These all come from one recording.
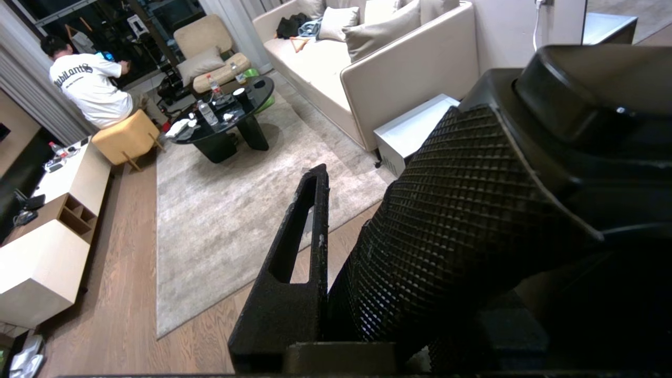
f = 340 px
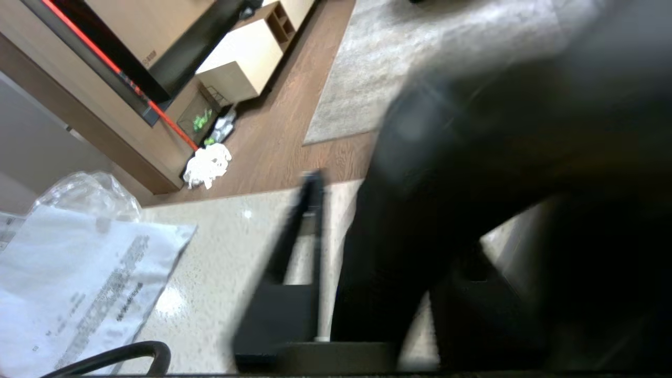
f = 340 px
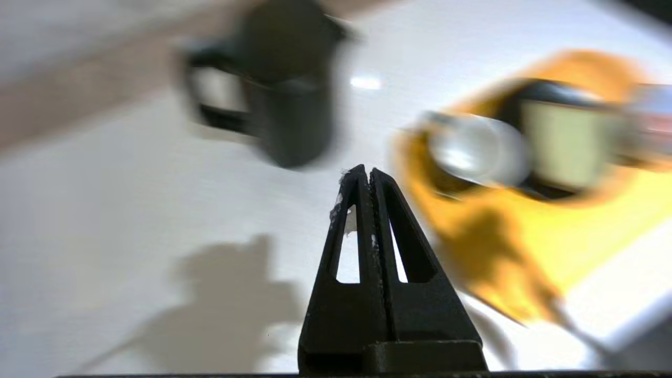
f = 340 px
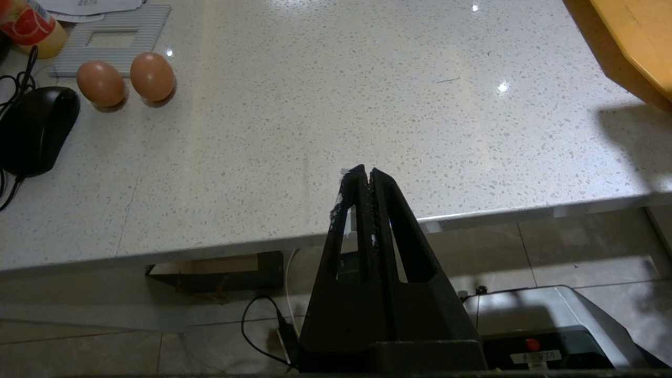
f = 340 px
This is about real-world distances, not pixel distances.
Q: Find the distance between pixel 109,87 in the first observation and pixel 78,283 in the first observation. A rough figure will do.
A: Measured in 3D, the distance from pixel 109,87 in the first observation to pixel 78,283 in the first observation is 1.8 m.
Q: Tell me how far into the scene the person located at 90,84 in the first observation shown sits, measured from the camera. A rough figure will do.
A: Measured from the camera, the person located at 90,84 in the first observation shown is 2.9 m away.
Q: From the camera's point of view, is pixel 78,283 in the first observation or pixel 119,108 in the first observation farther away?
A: Comparing how far pixel 119,108 in the first observation and pixel 78,283 in the first observation are from the camera, the farther is pixel 119,108 in the first observation.
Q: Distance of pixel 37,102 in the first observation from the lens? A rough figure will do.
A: Pixel 37,102 in the first observation lies at roughly 3.6 m from the camera.
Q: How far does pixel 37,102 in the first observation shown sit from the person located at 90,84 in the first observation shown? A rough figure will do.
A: Measured in 3D, the distance from the person located at 90,84 in the first observation shown to pixel 37,102 in the first observation shown is 1.2 m.
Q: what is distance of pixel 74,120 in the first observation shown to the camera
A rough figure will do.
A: Looking through the camera, pixel 74,120 in the first observation shown is about 3.7 m away.
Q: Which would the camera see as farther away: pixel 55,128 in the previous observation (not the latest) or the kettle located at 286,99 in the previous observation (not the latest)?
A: Of pixel 55,128 in the previous observation (not the latest) and the kettle located at 286,99 in the previous observation (not the latest), the one farther from the camera is pixel 55,128 in the previous observation (not the latest).
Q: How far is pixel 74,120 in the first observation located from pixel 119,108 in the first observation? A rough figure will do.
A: The distance of pixel 74,120 in the first observation from pixel 119,108 in the first observation is about 1.0 m.
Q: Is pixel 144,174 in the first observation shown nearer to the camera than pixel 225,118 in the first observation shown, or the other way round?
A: Of pixel 225,118 in the first observation shown and pixel 144,174 in the first observation shown, the camera is closer to pixel 225,118 in the first observation shown.
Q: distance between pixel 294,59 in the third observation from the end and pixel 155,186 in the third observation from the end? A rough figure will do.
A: The segment joining pixel 294,59 in the third observation from the end and pixel 155,186 in the third observation from the end has a length of 1.6 m.
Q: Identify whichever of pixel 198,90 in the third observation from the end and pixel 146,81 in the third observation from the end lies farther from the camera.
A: Between pixel 198,90 in the third observation from the end and pixel 146,81 in the third observation from the end, the more distant from the lens is pixel 198,90 in the third observation from the end.
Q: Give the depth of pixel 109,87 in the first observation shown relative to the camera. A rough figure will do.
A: The distance from the camera to pixel 109,87 in the first observation shown is 3.1 m.
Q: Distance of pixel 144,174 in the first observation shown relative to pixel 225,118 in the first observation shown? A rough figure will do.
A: Measured in 3D, the distance from pixel 225,118 in the first observation shown to pixel 144,174 in the first observation shown is 1.6 m.
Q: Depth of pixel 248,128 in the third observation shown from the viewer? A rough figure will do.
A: The distance between the lens and pixel 248,128 in the third observation shown is 0.5 m.
